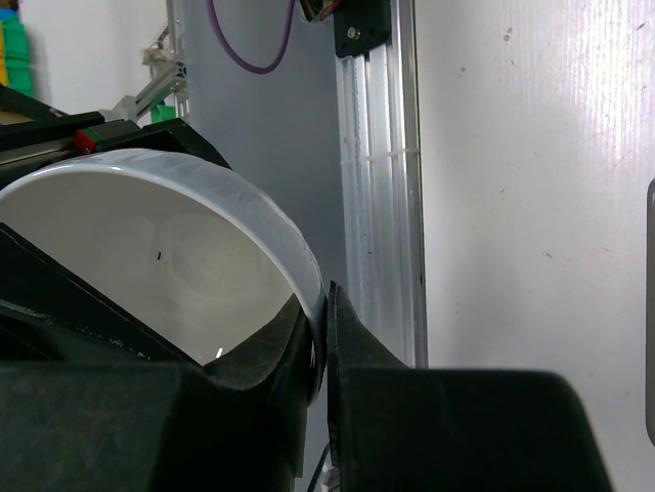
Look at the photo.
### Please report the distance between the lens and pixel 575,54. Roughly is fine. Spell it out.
ten inches

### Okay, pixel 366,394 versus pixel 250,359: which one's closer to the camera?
pixel 366,394

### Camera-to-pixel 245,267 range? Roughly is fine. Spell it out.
six inches

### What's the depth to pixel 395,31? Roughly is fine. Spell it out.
fifteen inches

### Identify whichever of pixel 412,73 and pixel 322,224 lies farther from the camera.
pixel 322,224

